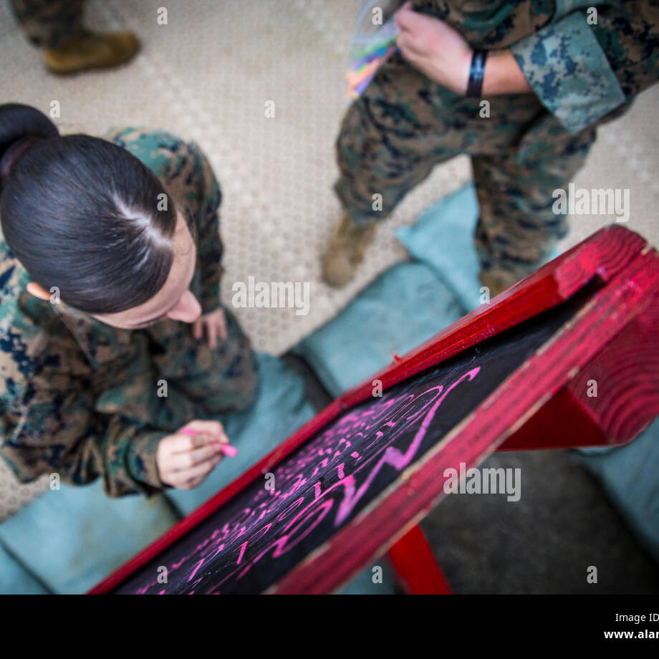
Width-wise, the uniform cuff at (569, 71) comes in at 11.9 cm.
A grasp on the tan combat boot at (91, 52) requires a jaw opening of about 10.5 cm.
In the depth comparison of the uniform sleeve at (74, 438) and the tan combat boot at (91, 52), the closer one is the uniform sleeve.
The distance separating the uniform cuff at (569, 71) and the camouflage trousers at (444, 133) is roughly 25.0 cm.
